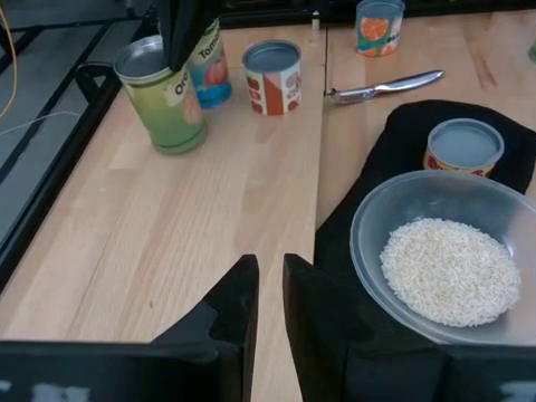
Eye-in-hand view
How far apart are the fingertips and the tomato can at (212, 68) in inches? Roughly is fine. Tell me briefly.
approx 14 inches
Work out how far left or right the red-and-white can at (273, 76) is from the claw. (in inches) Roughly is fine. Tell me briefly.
1 inch right, approximately.
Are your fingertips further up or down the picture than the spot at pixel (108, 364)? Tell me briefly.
The fingertips are further up in the picture.
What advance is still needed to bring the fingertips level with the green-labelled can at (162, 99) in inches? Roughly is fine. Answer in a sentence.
That'd be 10 inches.
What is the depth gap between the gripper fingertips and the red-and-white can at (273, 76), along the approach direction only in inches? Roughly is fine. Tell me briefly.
12 inches along the approach axis.
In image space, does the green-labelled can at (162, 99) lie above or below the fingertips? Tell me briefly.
The green-labelled can at (162, 99) appears above the fingertips in the photo.
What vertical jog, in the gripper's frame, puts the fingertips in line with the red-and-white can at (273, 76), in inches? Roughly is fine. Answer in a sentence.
It's 2 inches up.
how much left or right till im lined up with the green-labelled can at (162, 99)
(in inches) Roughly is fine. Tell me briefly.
For the green-labelled can at (162, 99): 3 inches left.
